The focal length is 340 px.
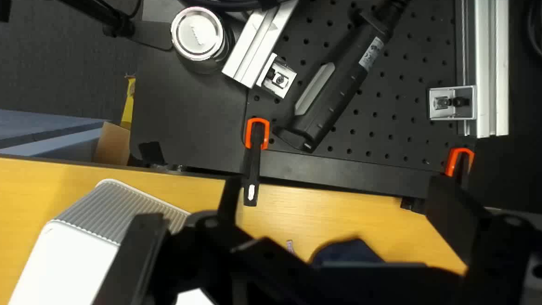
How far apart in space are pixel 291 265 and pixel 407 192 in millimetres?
419

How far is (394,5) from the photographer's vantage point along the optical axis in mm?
390

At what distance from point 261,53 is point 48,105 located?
3.823 ft

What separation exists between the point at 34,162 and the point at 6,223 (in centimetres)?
11.0

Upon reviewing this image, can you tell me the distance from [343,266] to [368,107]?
14.26 inches

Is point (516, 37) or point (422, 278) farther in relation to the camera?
point (516, 37)

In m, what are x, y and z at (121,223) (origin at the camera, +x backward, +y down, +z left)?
(-0.435, 0.090, 0.190)

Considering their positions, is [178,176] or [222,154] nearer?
[222,154]

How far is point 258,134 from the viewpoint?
0.42 metres

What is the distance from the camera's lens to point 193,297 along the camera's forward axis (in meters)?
0.40

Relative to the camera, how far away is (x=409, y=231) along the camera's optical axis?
0.58m

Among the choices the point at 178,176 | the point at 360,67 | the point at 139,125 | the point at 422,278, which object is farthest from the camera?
the point at 178,176

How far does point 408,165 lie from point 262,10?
0.27 m

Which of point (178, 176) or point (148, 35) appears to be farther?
point (178, 176)

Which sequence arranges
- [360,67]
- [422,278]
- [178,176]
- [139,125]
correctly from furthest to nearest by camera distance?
[178,176] → [139,125] → [360,67] → [422,278]

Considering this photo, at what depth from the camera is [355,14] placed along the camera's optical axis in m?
0.40

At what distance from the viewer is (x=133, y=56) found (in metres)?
1.23

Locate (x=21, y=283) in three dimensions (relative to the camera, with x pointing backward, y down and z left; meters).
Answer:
(-0.390, 0.149, 0.282)

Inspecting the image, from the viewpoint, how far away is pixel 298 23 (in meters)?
0.41

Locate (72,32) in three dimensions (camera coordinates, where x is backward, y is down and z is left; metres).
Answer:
(-1.214, -0.424, 0.702)

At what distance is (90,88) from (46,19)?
27.4cm

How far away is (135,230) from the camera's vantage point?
107 millimetres

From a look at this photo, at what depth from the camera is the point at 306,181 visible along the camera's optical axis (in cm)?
45.2
